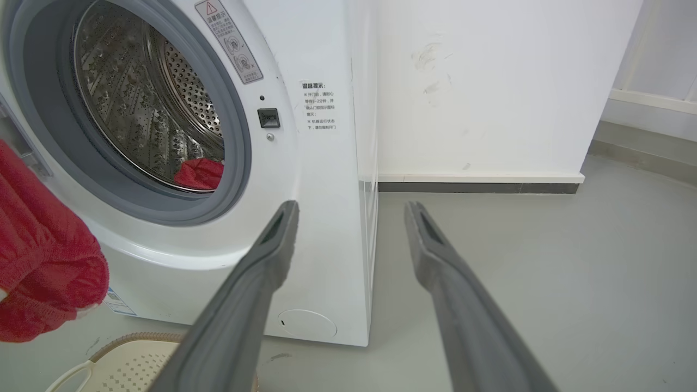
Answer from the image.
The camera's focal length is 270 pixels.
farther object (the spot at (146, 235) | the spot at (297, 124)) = spot at (146, 235)
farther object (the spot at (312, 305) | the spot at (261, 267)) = spot at (312, 305)
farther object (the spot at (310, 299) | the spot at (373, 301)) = spot at (373, 301)
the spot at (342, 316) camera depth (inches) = 18.7
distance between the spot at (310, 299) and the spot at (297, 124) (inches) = 12.1
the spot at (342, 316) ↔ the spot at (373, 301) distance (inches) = 7.3
